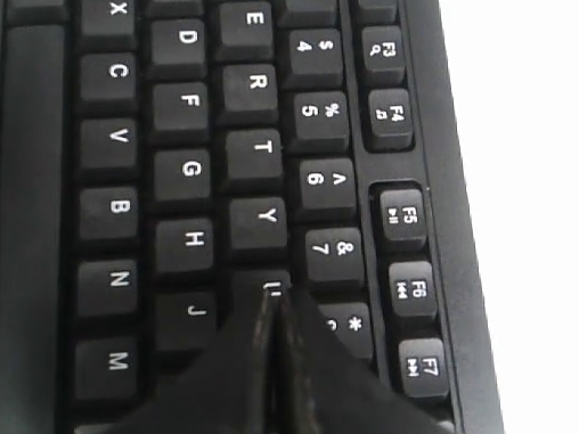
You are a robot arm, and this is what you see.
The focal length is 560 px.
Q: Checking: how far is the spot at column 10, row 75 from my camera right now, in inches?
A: 5.9 in.
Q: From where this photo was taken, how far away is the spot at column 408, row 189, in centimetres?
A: 14.9 cm.
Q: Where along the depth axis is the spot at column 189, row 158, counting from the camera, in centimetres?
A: 14.8 cm.
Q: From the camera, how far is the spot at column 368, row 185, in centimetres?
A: 15.3 cm.
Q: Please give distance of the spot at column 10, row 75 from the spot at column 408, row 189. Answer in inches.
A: 4.4 in.
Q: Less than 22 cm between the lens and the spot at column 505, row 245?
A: Yes.
